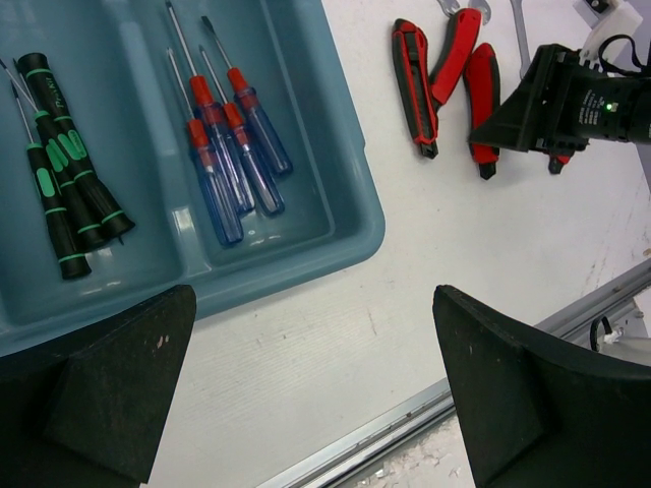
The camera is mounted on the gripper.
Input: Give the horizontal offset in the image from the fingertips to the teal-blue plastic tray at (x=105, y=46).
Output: For the teal-blue plastic tray: 6.0 in left.
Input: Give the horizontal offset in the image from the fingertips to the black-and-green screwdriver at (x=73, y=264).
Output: For the black-and-green screwdriver at (x=73, y=264): 6.7 in left.
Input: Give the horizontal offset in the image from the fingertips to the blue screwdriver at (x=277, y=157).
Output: For the blue screwdriver at (x=277, y=157): 1.4 in left.
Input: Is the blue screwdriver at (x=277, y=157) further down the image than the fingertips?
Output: No.
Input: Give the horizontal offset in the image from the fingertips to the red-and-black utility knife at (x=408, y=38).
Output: For the red-and-black utility knife at (x=408, y=38): 3.7 in right.
